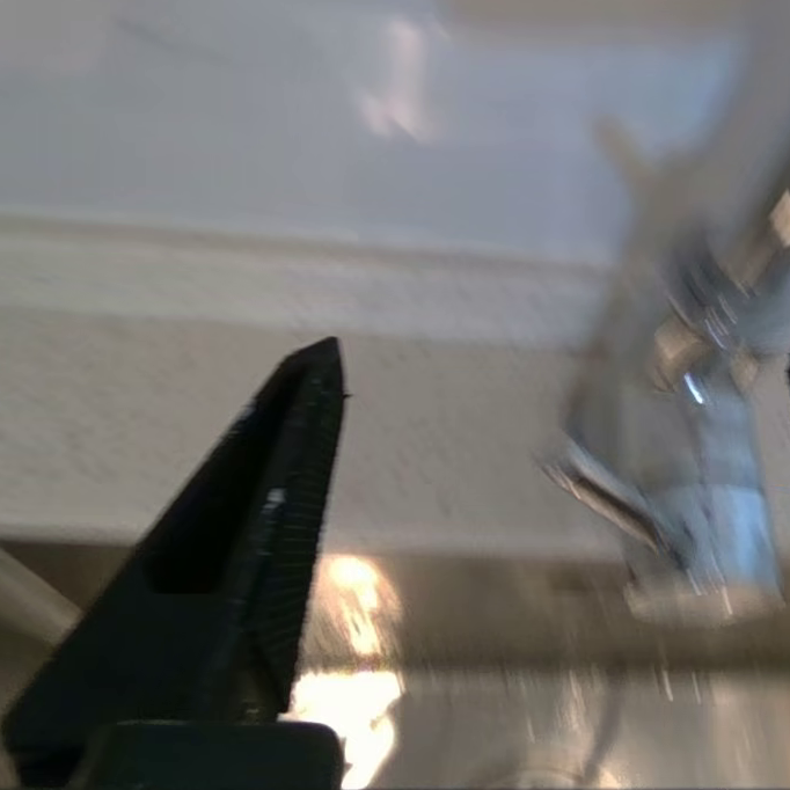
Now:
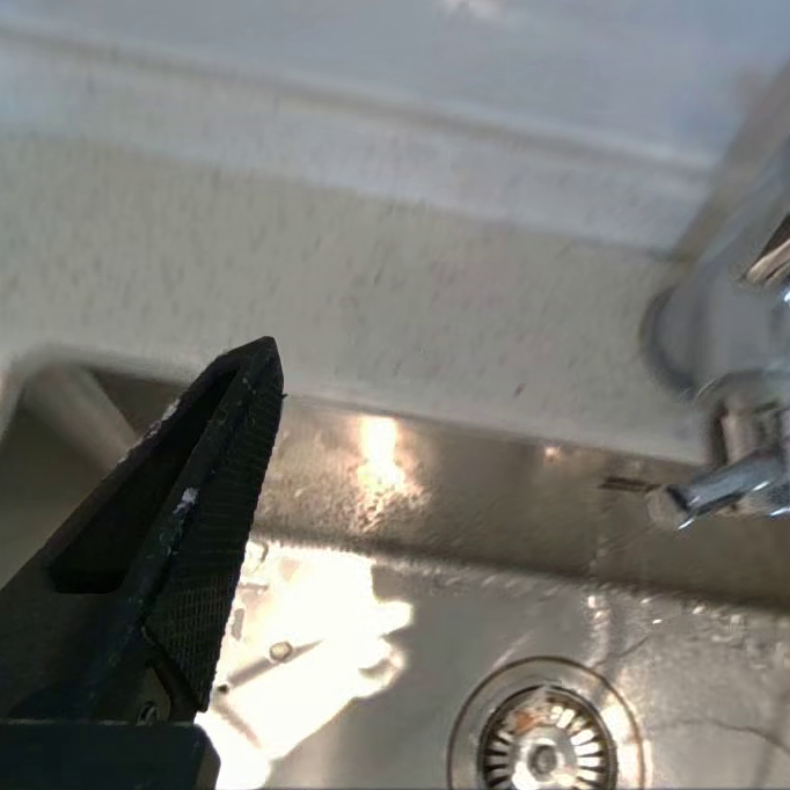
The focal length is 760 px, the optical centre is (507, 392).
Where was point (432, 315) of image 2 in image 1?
[353, 441]
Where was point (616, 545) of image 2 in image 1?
[579, 636]
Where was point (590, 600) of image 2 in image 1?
[561, 694]
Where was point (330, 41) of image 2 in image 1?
[212, 192]
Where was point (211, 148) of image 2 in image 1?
[110, 299]
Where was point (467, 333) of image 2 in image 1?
[390, 455]
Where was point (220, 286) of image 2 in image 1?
[130, 439]
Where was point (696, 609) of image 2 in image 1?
[671, 689]
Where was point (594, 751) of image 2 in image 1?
out of view
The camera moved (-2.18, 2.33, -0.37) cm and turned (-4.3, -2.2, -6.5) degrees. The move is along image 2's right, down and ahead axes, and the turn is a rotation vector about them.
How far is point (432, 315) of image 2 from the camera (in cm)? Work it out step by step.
Match in image 1: (353, 441)
Lens distortion: small
Corrected for the turn = (353, 441) rotated by (4.3, 2.2, 6.5) degrees = (382, 368)
Shift in y = 368 − 315 = 53 px
Pixels from centre = 368 − 392 = -24 px
Depth = (focal length × move down − pixels from centre × move ahead) ÷ shift = (760 × 2.33 − (-24) × (-0.37)) ÷ 53 = (1770.8 − 8.88) ÷ 53 = 1761.92 ÷ 53 = 33.2 cm
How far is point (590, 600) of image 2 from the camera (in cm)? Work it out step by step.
Match in image 1: (561, 694)
Lens distortion: small
Corrected for the turn = (561, 694) rotated by (4.3, 2.2, 6.5) degrees = (558, 636)
Shift in y = 636 − 600 = 36 px
Pixels from centre = 636 − 392 = 244 px
Depth = (focal length × move down − pixels from centre × move ahead) ÷ shift = (760 × 2.33 − 244 × (-0.37)) ÷ 36 = (1770.8 − (-90.28)) ÷ 36 = 1861.08 ÷ 36 = 51.7 cm
